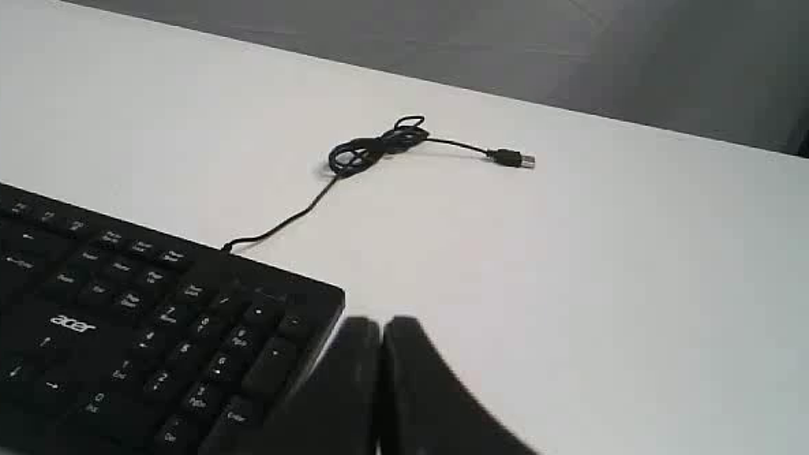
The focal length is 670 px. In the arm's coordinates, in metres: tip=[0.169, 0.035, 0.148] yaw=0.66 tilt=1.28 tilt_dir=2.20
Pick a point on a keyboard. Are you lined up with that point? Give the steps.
Keyboard: at (115, 336)
Spot straight below the gripper: below the image
Error right in the image ≈ -0.103 m
Error up in the image ≈ 0.142 m
Image right, in the arm's axes = (cos(yaw), sin(yaw)) = (cos(0.66), sin(0.66)) = (0.790, 0.613)
Image up, in the arm's axes = (-sin(yaw), cos(yaw)) = (-0.613, 0.790)
Move = error right · image right + error up · image up = -0.103 · (0.790, 0.613) + 0.142 · (-0.613, 0.790) = (-0.168, 0.049) m
Target = tip + move = (0.169, 0.035) + (-0.168, 0.049) = (0.001, 0.084) m
Length of the move = √((-0.168)² + 0.049²) = 0.175 m
Lined up (within 0.02 m)? 0.175 ≥ 0.02, so no
